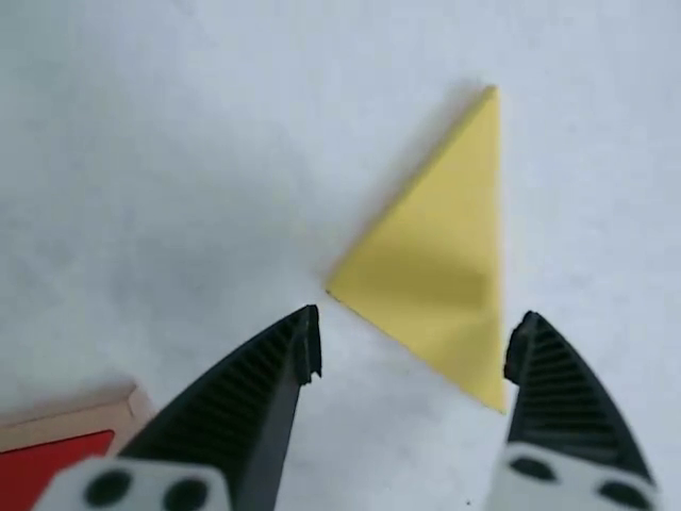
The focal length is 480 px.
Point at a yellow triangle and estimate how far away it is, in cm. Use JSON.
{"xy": [442, 250], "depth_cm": 14.0}
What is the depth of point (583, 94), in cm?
12.5
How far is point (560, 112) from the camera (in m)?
0.126
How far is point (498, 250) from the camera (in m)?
0.140
